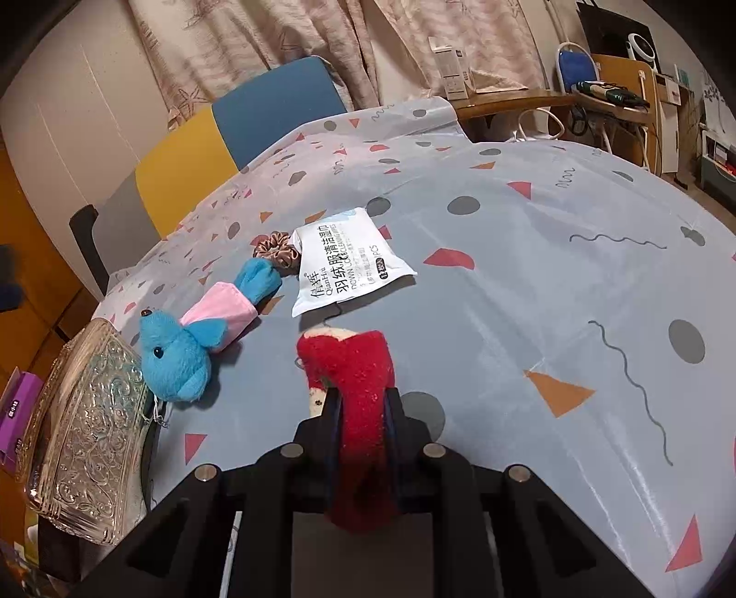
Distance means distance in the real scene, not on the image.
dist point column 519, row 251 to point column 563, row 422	12.1 centimeters
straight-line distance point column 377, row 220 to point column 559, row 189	18.7 centimeters
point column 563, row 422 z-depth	9.1 centimeters
